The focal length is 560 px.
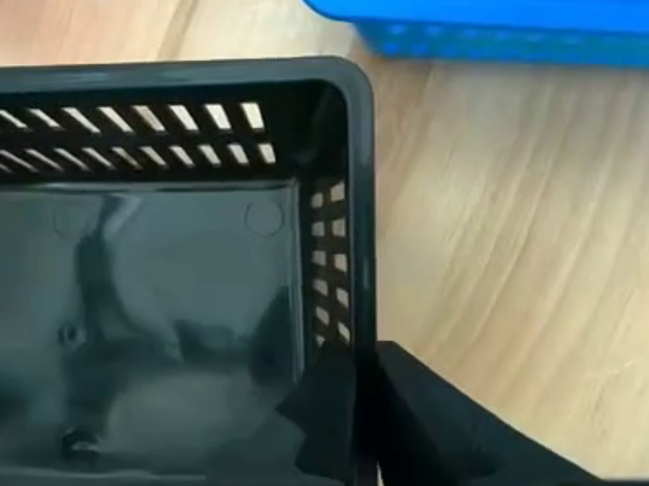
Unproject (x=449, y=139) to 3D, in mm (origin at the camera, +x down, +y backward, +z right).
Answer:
(-28, -156, 34)

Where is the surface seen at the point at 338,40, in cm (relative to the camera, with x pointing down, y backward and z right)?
(-5.5, -15.4, 0.4)

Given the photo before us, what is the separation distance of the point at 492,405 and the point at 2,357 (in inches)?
5.57

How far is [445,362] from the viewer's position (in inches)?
6.26

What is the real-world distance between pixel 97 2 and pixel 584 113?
135 mm

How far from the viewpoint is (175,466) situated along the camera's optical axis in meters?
0.156

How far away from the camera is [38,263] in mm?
155

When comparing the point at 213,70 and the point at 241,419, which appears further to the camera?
the point at 241,419

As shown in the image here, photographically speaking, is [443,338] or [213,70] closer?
[213,70]

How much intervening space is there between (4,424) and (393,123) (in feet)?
0.461

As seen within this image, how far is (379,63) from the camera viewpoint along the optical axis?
0.155 meters

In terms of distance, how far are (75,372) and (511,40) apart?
0.142 m

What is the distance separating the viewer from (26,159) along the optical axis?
0.138 m

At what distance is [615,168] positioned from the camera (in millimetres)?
157

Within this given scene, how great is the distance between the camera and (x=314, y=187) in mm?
147

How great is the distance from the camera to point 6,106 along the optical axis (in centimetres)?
10.6

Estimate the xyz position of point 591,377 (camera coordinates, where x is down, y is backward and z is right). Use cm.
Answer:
(3.9, -16.0, 7.6)

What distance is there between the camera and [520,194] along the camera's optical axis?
0.515 ft

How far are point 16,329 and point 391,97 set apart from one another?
12.4 centimetres

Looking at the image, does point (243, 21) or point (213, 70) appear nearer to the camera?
point (213, 70)

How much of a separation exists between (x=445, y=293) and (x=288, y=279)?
44 mm
